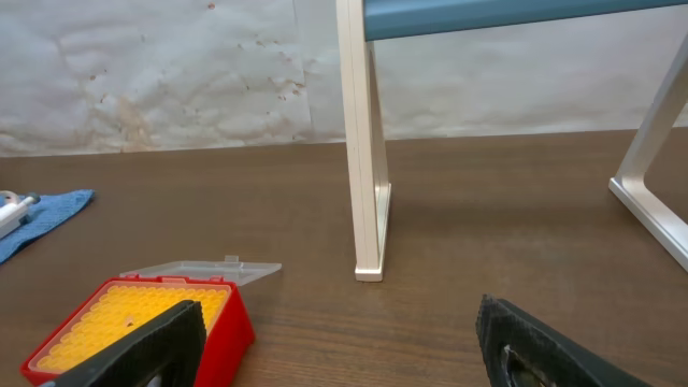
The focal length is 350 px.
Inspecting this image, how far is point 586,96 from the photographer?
0.535 metres

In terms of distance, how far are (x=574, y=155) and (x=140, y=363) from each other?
575 millimetres

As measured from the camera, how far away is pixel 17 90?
2.435ft

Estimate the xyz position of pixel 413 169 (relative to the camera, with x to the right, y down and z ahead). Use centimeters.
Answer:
(10.7, -3.9, 52.9)

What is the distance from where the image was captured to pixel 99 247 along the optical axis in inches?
18.12

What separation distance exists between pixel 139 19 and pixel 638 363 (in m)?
0.802

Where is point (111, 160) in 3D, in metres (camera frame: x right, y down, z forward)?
(-0.486, -0.073, 0.737)

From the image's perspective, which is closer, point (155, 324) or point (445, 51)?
point (155, 324)

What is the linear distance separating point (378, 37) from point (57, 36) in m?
0.707

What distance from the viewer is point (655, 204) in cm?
35.9

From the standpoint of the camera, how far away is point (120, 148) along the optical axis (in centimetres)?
76.6

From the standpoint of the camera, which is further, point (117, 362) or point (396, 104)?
point (396, 104)

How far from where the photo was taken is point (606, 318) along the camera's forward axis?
276 mm

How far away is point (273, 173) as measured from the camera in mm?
578

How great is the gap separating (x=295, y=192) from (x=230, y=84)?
27.1cm

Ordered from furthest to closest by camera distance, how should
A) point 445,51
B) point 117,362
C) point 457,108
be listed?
point 457,108
point 445,51
point 117,362

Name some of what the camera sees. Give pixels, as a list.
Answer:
- tip box (128, 321)

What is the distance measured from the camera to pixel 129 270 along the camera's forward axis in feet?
1.352
